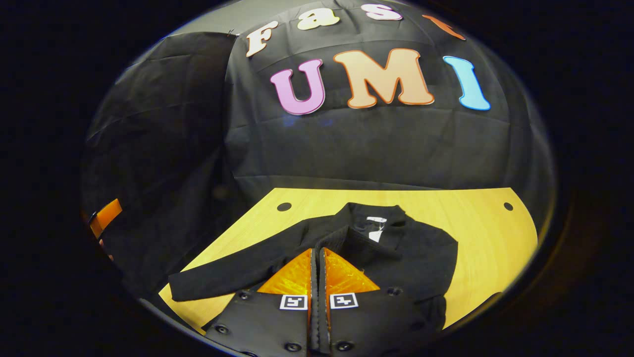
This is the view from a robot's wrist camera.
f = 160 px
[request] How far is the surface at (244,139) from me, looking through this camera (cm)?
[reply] 90.0 cm
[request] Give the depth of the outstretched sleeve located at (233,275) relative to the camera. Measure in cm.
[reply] 28.4 cm
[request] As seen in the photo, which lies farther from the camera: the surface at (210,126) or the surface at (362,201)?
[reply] The surface at (210,126)
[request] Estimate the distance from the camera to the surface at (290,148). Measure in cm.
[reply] 80.4 cm
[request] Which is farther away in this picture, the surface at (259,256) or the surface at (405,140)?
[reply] The surface at (405,140)
